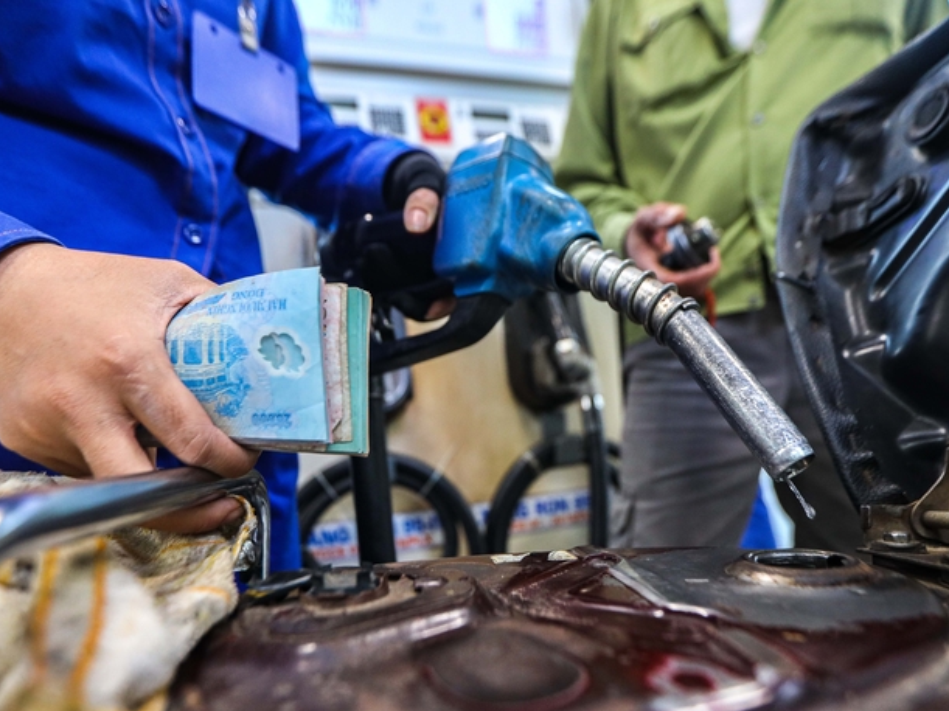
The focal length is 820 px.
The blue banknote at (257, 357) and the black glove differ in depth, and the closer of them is the blue banknote.
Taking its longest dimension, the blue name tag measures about 93 mm.
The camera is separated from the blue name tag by 500 mm.
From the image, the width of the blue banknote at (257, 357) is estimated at 65 mm.
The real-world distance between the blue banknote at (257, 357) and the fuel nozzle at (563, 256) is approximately 177 mm.
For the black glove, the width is 90 mm.
